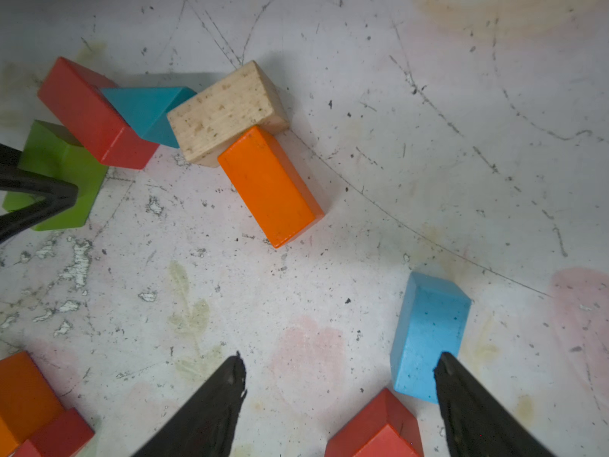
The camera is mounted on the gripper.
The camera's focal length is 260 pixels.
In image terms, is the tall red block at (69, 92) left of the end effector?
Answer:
Yes
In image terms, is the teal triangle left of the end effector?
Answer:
Yes
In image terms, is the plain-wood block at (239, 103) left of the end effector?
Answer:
Yes
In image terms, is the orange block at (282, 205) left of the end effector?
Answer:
Yes
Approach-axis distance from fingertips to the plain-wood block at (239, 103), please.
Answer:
9.2 cm
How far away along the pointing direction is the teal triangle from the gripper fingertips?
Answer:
9.9 cm
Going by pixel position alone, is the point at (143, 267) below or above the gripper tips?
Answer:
Above
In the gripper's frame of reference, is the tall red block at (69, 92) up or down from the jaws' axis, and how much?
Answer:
8.5 cm up
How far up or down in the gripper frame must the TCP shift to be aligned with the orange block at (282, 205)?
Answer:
3.3 cm up
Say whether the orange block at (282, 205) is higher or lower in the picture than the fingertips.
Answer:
Higher
